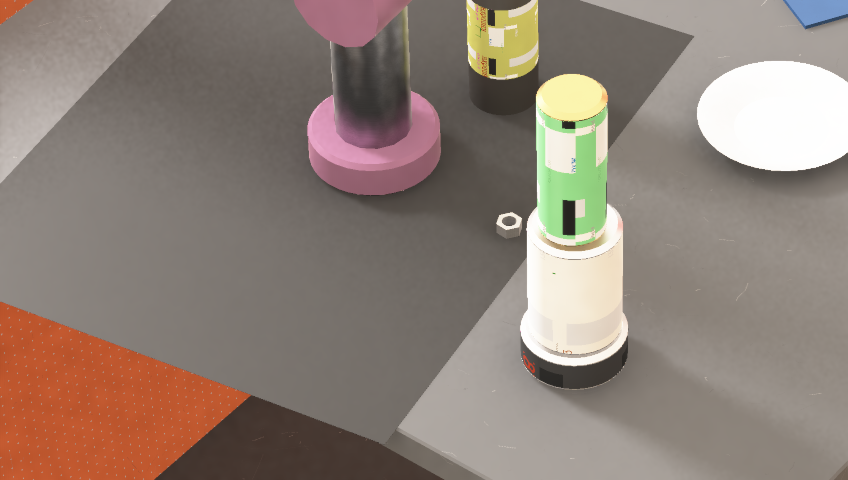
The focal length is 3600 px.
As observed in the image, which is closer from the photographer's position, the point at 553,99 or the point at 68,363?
the point at 553,99

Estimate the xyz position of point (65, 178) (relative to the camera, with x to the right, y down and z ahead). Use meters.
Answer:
(-0.303, -0.052, 3.042)

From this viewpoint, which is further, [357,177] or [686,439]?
[357,177]

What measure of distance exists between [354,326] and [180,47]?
392 millimetres

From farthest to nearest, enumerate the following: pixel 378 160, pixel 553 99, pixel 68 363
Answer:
1. pixel 68 363
2. pixel 378 160
3. pixel 553 99

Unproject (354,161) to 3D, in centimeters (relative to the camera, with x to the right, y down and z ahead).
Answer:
(-5.8, -6.5, 299.4)

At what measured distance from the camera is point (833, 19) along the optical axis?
3.164 m

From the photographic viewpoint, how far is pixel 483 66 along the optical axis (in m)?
3.055

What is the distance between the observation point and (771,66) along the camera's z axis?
3097mm

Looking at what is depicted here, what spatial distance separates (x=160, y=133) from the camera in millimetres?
3081

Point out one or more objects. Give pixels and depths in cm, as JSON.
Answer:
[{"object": "can", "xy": [572, 159], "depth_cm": 268.1}, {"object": "nut", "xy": [506, 229], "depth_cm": 296.3}]

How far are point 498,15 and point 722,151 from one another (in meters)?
0.219

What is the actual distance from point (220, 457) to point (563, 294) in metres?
1.365

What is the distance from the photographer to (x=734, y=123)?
3.062 m

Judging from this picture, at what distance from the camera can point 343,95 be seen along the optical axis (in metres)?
2.977

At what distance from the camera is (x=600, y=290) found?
277.1cm

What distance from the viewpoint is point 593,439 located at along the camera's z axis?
9.177 feet
